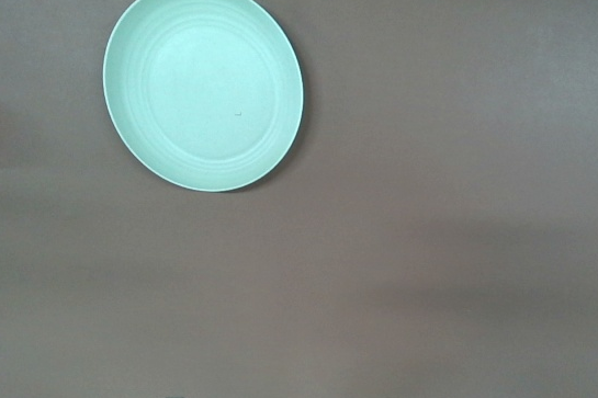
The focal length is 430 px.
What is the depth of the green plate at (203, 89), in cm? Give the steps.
True span ≈ 22.7 cm
Opposite edges: (103, 91), (303, 91)
Span in the image = 303 - 103 = 200 px
Distance = focal length · true span / span in the image = 430 · 22.7 / 200 = 48.8 cm
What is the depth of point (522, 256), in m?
0.585
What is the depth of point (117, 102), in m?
0.489
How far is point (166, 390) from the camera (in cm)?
64.1
